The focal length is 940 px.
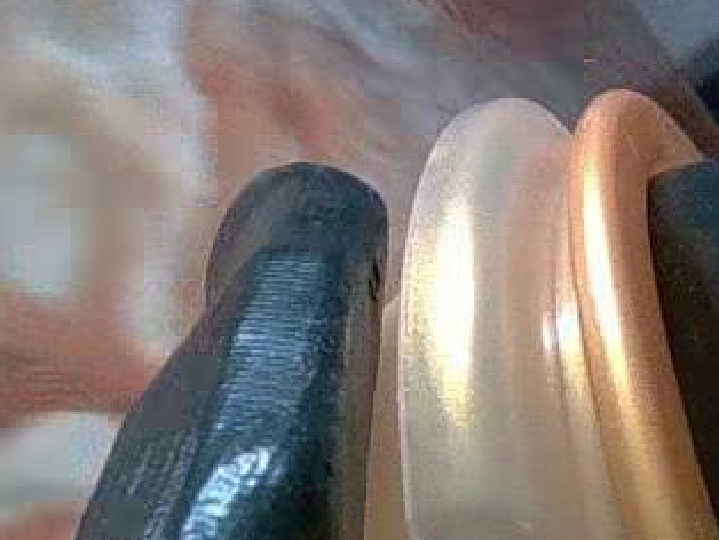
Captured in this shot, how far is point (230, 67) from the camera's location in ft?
0.890

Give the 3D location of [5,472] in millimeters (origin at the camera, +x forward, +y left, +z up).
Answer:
(162, 58, -33)

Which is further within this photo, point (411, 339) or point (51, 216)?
point (51, 216)

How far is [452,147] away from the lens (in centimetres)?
11.2

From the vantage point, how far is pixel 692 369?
0.262 ft

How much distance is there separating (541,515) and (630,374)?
0.014 meters

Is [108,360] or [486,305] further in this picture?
[108,360]

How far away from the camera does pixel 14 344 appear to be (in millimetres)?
176

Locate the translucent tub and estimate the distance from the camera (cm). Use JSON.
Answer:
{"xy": [493, 422], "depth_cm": 8.1}

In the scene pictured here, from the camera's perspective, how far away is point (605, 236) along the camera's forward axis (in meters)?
0.090

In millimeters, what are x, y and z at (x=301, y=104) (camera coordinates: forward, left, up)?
(288, 18, 52)

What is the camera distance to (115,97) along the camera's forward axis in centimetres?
23.0

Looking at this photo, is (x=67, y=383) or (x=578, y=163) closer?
(x=578, y=163)

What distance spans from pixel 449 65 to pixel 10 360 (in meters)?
0.265

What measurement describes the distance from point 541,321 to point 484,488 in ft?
0.061

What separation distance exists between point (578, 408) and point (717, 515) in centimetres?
1.4

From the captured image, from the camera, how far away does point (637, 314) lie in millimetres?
84

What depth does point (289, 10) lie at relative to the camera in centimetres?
31.8
